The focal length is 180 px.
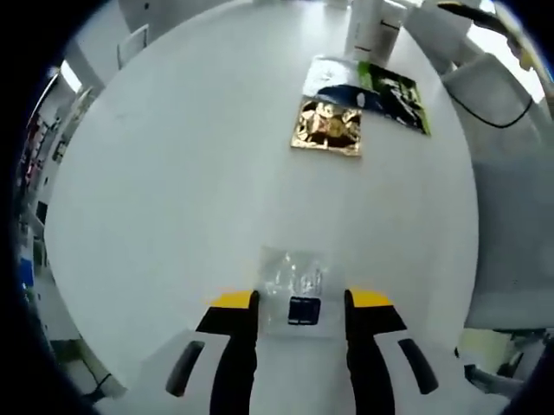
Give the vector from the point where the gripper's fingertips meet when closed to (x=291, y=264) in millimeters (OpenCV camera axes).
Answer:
(0, -13, 4)

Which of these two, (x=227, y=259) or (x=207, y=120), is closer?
(x=227, y=259)

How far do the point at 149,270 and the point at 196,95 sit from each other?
21.4 centimetres

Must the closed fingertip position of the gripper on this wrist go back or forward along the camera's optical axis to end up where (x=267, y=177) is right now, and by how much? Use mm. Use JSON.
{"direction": "forward", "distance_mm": 21}

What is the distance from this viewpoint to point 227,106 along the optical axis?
6.64 inches

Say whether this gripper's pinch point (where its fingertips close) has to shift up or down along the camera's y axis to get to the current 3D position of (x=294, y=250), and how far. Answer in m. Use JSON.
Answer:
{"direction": "up", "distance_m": 0.024}

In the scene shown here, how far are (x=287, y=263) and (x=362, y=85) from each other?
216 millimetres

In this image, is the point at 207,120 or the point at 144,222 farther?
the point at 207,120

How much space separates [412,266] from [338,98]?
0.597 feet

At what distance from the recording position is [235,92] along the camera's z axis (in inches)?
6.90

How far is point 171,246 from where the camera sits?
13.1 cm

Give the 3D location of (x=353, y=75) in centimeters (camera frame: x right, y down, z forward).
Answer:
(7.6, -17.8, 17.9)

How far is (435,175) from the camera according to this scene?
14.7 cm

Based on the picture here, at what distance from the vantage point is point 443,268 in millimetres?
124

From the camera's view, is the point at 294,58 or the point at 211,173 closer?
the point at 211,173

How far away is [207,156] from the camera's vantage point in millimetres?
152

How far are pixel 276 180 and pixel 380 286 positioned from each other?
0.387ft

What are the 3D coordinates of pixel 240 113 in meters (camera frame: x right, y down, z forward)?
(-0.057, -0.103, 0.165)

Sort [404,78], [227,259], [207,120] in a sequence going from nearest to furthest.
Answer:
[227,259] → [207,120] → [404,78]

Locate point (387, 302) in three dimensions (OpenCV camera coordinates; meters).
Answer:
(0.048, 0.046, 0.078)

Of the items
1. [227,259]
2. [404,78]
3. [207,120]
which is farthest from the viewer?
[404,78]

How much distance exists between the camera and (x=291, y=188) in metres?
0.143

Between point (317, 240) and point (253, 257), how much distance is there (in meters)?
0.049

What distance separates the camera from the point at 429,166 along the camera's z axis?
5.86 inches

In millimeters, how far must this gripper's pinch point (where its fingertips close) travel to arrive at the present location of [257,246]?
37

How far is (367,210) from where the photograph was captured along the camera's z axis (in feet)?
0.453
